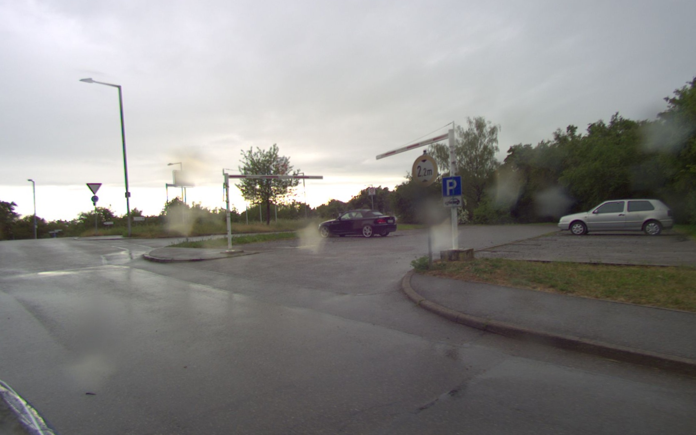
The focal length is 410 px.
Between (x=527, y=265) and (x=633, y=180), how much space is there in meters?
22.3

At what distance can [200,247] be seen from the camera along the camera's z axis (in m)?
16.1

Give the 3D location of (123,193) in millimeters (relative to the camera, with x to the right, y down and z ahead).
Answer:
(-12526, -1293, 22829)

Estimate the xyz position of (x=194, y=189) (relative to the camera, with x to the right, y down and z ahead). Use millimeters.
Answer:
(-6416, -1155, 17064)

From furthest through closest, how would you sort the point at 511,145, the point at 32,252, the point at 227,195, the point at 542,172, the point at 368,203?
the point at 368,203 > the point at 511,145 > the point at 542,172 > the point at 32,252 > the point at 227,195

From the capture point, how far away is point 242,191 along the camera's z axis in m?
36.7

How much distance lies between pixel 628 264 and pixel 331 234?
15.6m

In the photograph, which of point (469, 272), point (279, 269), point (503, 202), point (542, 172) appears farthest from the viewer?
point (503, 202)

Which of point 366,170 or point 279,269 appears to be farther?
point 366,170

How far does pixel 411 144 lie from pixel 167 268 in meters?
7.05

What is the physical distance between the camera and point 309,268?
9135 mm

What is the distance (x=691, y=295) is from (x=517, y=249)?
5.58m

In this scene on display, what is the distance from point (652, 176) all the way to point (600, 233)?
10.2 metres

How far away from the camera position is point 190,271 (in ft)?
33.4

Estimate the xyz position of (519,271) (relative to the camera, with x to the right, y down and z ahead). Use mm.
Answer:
(2917, 900, 6914)

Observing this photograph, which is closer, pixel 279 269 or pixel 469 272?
pixel 469 272

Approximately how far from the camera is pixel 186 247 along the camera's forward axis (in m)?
15.7

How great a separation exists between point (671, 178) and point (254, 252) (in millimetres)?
23546

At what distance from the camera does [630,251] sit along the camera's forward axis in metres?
9.21

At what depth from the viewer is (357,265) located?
354 inches

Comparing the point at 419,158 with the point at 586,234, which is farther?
the point at 586,234

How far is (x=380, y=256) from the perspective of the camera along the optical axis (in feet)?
34.3

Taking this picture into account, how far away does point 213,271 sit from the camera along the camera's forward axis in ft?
32.4
